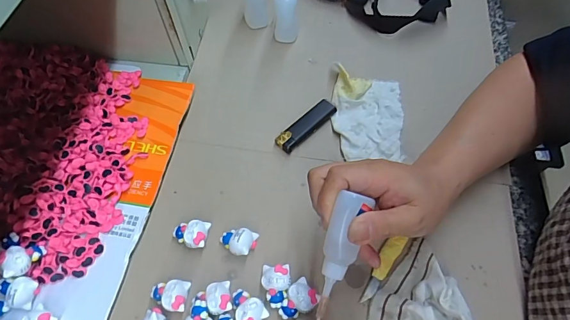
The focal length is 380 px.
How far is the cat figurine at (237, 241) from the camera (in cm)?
35.7
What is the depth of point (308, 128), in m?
0.417
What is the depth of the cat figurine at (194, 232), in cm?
36.1
